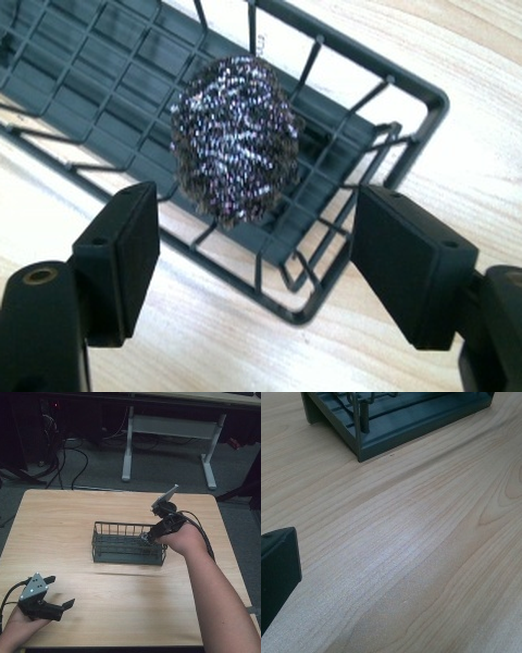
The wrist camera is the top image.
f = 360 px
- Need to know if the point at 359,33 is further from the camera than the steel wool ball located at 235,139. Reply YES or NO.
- YES
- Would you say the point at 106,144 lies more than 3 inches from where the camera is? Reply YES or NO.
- YES
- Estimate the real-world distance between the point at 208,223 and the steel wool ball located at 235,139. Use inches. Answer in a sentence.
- The real-world distance between the point at 208,223 and the steel wool ball located at 235,139 is approximately 3.9 inches.
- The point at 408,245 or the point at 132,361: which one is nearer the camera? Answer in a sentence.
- Of the point at 408,245 and the point at 132,361, the one in front from the camera's view is the point at 408,245.
